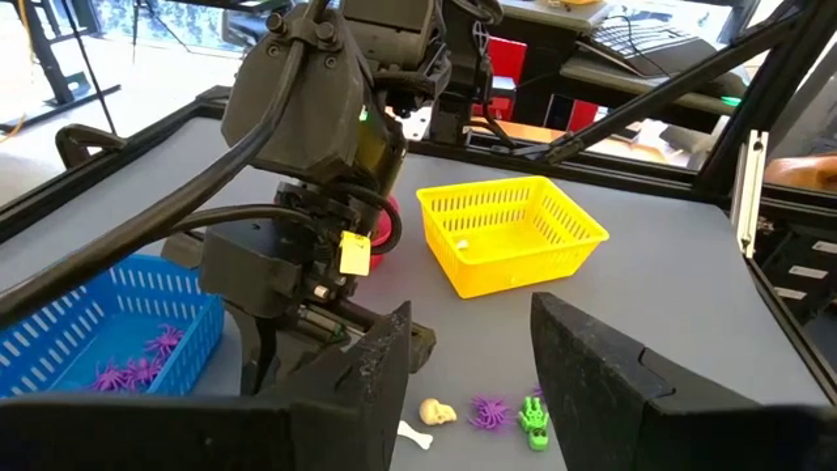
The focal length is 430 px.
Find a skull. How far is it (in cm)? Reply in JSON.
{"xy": [437, 412], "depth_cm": 28.1}
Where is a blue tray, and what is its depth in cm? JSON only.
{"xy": [92, 329], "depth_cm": 30.3}
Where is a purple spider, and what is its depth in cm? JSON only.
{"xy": [492, 418], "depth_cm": 28.7}
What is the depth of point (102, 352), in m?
0.298
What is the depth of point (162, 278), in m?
0.312
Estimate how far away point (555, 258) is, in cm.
37.7
